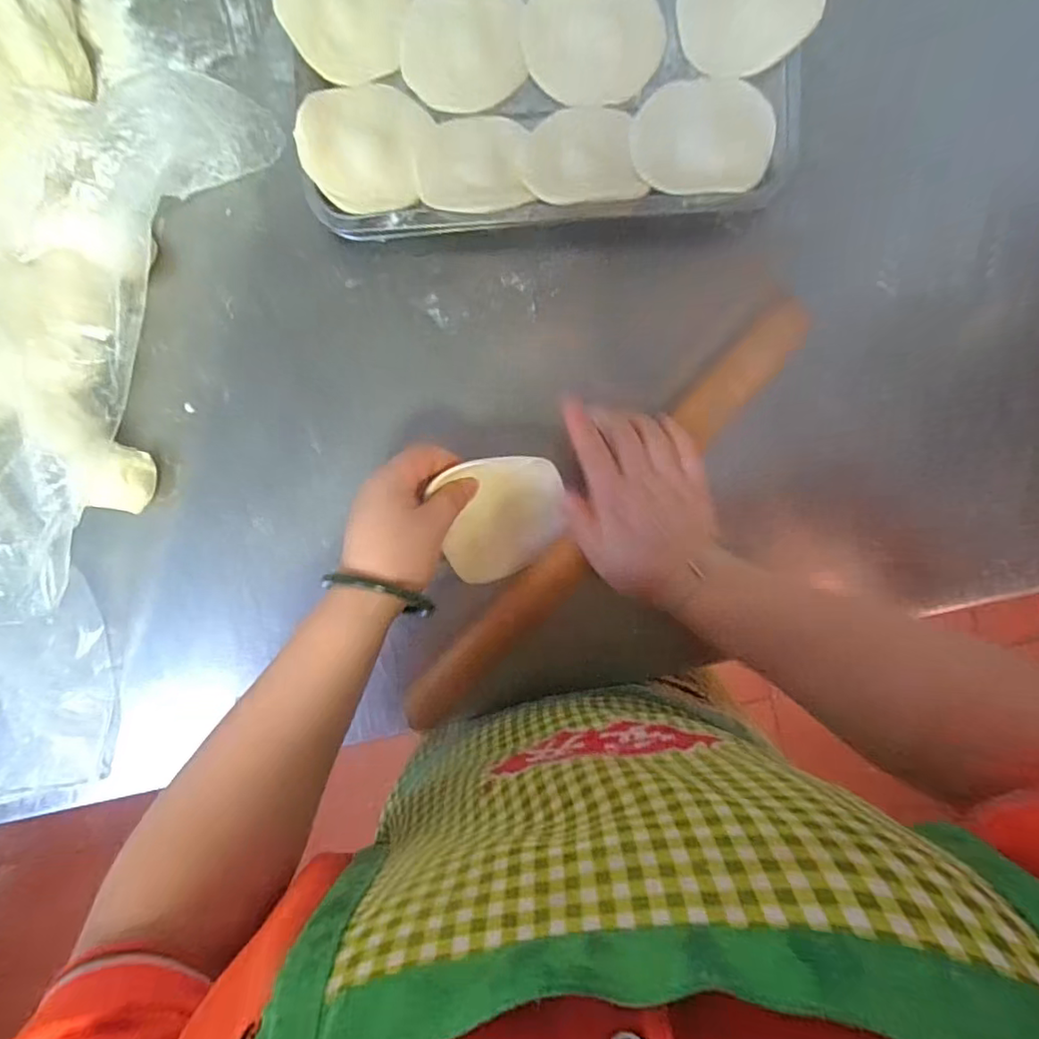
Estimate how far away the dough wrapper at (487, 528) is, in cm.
38.8
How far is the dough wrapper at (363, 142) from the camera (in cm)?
40.5
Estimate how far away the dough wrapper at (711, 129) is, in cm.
39.4
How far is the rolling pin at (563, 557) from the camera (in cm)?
40.1
